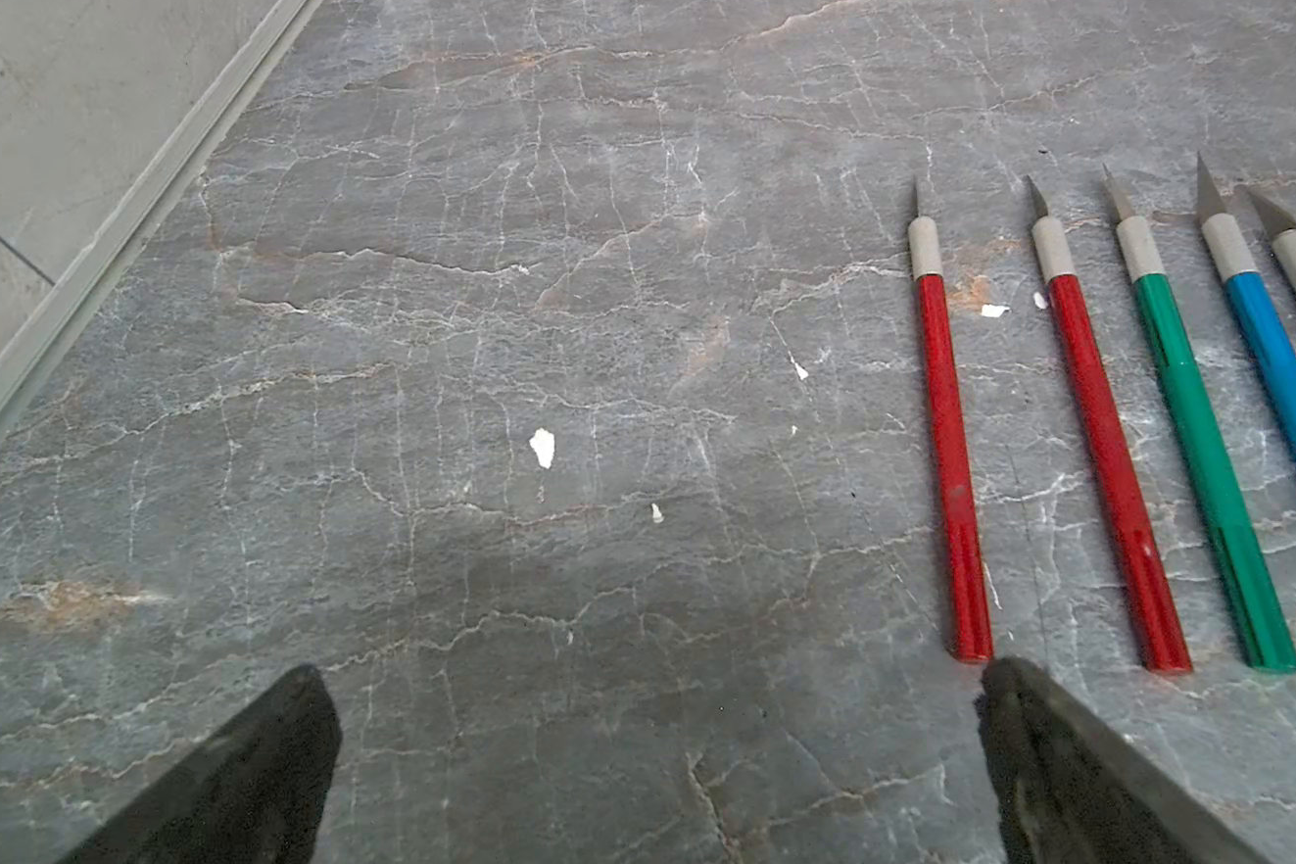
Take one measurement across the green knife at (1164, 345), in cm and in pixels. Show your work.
Actual span: about 13.5 cm
Edges: (1105, 170), (1276, 671)
Span in the image = sqrt((1276 - 1105)^2 + (671 - 170)^2) = 529 px
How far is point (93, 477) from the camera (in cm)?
17.1
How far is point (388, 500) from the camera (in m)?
0.16
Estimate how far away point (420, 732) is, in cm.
13.7
